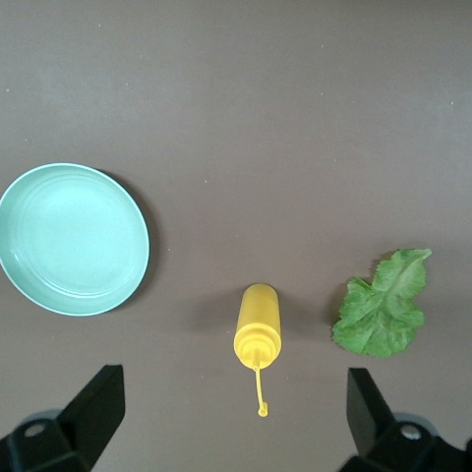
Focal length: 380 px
If the green lettuce leaf were put where the yellow squeeze bottle at x=258, y=333 is and the yellow squeeze bottle at x=258, y=333 where the green lettuce leaf is, would the yellow squeeze bottle at x=258, y=333 be moving away from the camera? Answer: yes
To slide the green lettuce leaf toward the yellow squeeze bottle at x=258, y=333, which way do I push it, right or left, from the camera's view? Answer: left
In this photo, which way should my eyes move to go from the green lettuce leaf to the yellow squeeze bottle at x=258, y=333, left or right? Answer: left
Turning the camera which way, left or right, would succeed in moving the mint green plate at x=70, y=233 toward the centre of the frame? Answer: left
Is the claim 'the yellow squeeze bottle at x=258, y=333 is nearer the camera than the green lettuce leaf' true? Answer: yes
